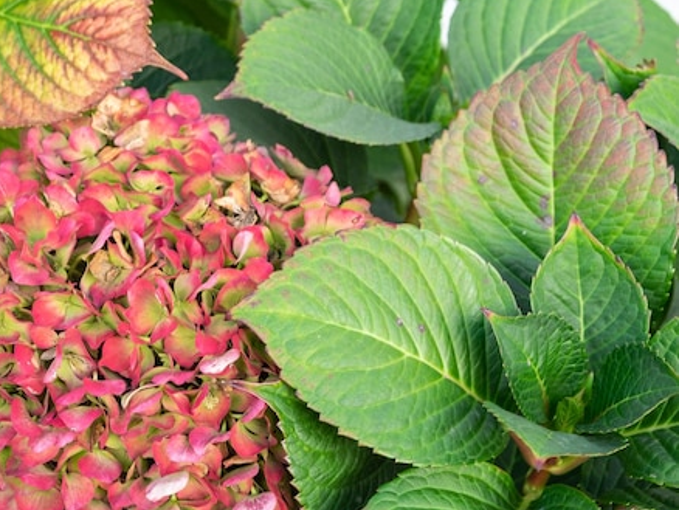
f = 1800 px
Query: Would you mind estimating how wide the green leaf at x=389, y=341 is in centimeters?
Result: 9.3cm
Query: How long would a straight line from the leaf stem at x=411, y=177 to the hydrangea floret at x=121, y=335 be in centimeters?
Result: 23.2cm
